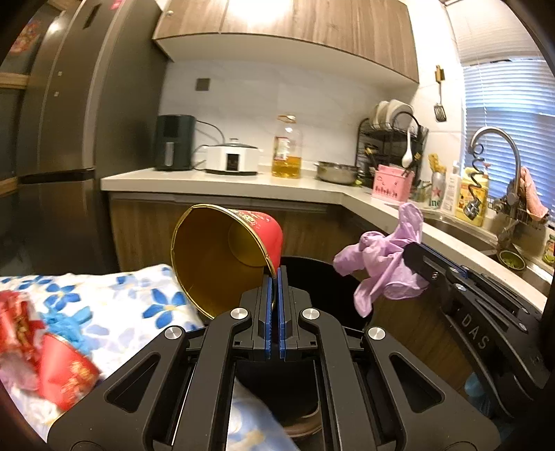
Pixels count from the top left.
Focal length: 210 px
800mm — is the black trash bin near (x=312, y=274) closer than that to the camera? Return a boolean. true
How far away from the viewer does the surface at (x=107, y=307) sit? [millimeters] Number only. 268
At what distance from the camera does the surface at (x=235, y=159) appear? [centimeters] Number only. 93.6
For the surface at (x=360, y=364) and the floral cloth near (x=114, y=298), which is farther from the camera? floral cloth near (x=114, y=298)
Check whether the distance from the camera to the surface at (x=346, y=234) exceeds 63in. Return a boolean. false
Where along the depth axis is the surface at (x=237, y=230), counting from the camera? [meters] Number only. 0.177
